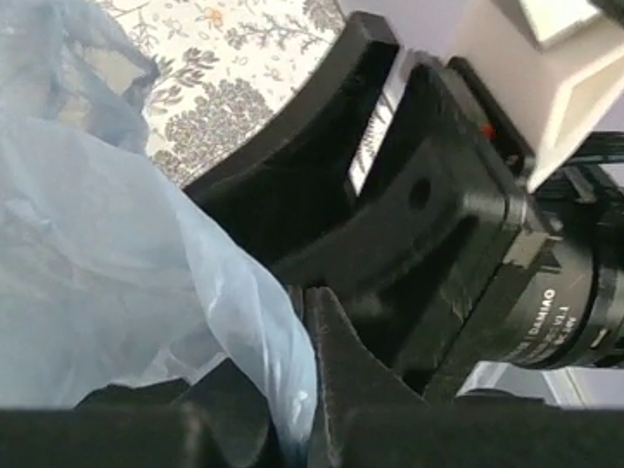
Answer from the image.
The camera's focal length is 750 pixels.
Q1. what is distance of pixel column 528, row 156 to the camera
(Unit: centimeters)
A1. 17.1 centimeters

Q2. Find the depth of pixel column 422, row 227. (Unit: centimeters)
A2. 15.7 centimeters

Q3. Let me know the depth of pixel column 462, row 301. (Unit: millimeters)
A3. 166 millimeters

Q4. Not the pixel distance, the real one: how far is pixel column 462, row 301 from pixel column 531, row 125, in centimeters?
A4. 4.4 centimeters

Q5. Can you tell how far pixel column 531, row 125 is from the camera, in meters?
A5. 0.169 meters

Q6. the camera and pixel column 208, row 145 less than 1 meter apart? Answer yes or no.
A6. yes

